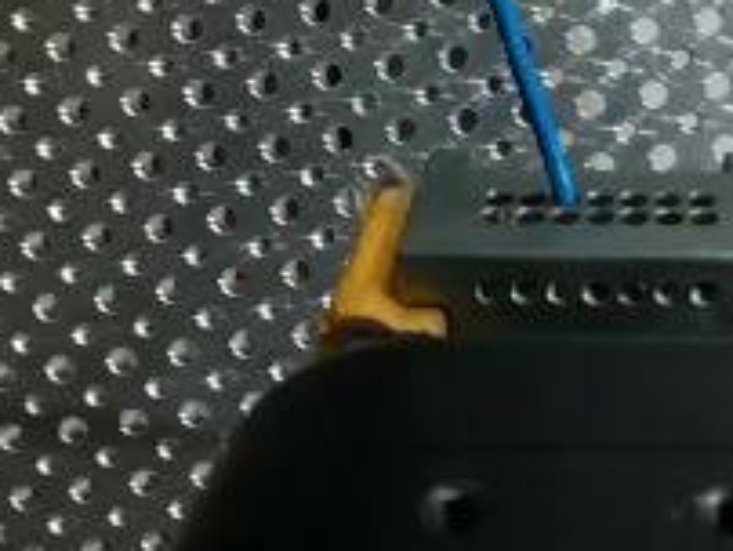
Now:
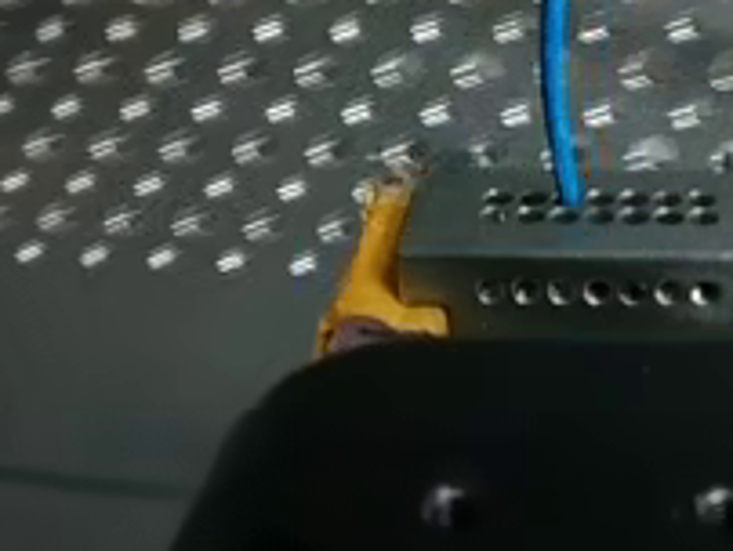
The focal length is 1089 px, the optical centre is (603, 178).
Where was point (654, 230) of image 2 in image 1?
moved
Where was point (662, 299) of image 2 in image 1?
moved
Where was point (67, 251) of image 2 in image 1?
out of view
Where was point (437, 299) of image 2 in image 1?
moved
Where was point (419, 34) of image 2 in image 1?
out of view
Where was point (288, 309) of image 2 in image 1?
out of view
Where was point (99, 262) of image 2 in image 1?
out of view
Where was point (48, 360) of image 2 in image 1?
out of view
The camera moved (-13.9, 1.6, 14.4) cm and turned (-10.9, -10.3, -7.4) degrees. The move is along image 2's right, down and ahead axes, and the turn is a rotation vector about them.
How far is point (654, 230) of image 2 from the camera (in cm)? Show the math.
Match in image 1: it moved, so can't triangulate
Depth ~ 12.1 cm
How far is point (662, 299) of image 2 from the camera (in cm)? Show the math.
Match in image 1: it moved, so can't triangulate
Depth ~ 11.9 cm
